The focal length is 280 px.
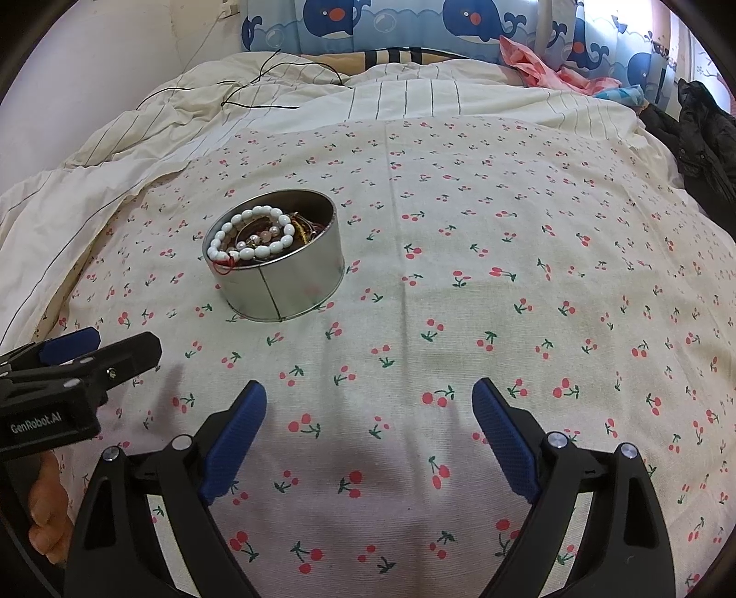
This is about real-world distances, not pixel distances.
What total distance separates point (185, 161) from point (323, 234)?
1.628ft

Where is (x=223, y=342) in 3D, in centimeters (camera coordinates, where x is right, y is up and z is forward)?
(-9.4, -2.2, 16.5)

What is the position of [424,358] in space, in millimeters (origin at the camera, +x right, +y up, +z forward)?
(30, -26, 148)

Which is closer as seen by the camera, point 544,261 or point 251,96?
point 544,261

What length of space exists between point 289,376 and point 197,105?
0.812m

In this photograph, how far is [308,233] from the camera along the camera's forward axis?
0.613 ft

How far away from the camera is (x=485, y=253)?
0.186 meters

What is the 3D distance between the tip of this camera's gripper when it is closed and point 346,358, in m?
0.029

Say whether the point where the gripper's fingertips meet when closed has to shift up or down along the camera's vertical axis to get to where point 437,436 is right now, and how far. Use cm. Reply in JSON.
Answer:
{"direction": "down", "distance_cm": 2.5}

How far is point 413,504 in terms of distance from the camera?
9.8 centimetres

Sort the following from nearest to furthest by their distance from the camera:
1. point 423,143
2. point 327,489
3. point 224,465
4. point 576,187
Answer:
1. point 224,465
2. point 327,489
3. point 576,187
4. point 423,143

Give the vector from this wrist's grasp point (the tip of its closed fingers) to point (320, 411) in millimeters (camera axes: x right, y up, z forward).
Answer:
(-26, -17, 10)

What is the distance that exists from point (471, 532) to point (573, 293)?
16.0cm

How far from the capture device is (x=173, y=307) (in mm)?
186

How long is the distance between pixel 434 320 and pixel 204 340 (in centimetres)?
14.8

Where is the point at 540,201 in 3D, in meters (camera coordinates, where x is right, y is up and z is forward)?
(0.162, 0.101, 0.219)

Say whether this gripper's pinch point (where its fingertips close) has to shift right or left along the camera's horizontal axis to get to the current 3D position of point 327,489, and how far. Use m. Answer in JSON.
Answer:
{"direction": "left", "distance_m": 0.020}

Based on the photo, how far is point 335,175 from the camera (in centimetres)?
29.3

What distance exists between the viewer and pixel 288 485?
0.115 meters

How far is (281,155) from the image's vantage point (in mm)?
335

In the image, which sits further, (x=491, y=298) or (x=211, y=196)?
(x=211, y=196)

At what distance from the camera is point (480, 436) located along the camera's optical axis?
4.85 inches

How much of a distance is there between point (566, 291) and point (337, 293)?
15.8 cm

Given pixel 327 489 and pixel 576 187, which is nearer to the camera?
pixel 327 489

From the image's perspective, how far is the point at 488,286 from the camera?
0.166 m

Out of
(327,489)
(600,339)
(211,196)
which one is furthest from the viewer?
(211,196)

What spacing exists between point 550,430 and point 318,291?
162 mm
